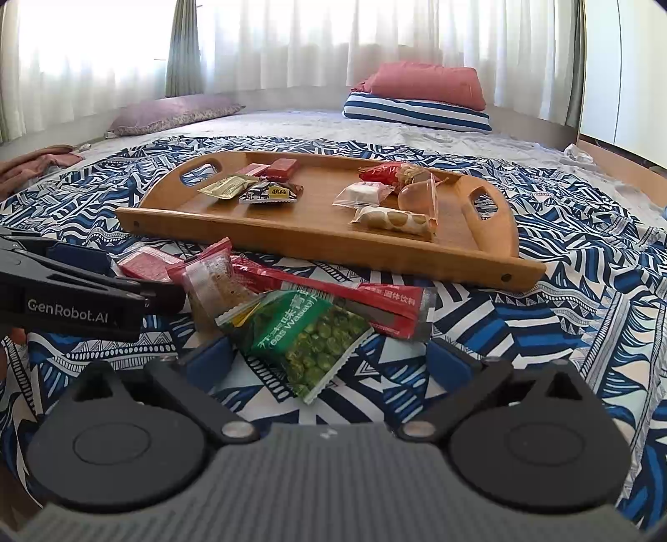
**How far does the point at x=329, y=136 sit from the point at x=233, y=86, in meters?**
~1.240 meters

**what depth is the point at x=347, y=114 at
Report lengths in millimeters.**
Looks like 1222 millimeters.

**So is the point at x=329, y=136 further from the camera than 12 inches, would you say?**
yes

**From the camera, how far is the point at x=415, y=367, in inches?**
Roughly 5.6 inches.

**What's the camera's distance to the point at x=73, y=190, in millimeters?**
It's about 397 millimeters away.

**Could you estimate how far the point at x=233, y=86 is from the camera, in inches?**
It's about 62.1 inches away.

